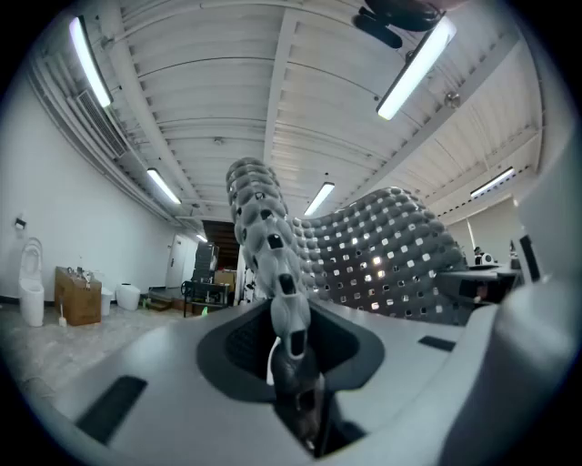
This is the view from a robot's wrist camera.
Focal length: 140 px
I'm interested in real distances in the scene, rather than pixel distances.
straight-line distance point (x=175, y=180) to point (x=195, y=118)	1.17 m
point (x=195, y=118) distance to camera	1.08 m
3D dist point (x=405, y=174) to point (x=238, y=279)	3.80 m
